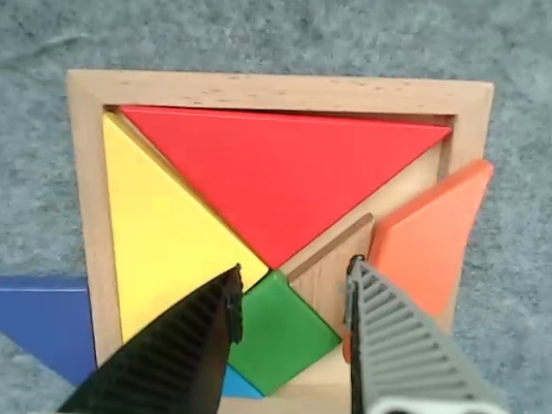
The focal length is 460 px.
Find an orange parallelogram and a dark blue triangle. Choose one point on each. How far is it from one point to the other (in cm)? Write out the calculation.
Orange parallelogram: at (428, 239), depth ≈ 14.4 cm
Dark blue triangle: at (31, 315), depth ≈ 15.4 cm
Gap across the image ≈ 13.0 cm
Depth gap = 15.4 - 14.4 = 1.0 cm
Total distance = sqrt(gap across the image^2 + depth gap^2) = sqrt(13.0^2 + 1.0^2) = 13.0 cm
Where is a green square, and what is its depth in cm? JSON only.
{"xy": [285, 337], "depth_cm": 15.6}
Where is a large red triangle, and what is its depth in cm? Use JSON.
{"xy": [279, 171], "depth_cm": 13.8}
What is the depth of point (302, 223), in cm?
14.3
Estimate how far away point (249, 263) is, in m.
0.15
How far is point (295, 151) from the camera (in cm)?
13.6
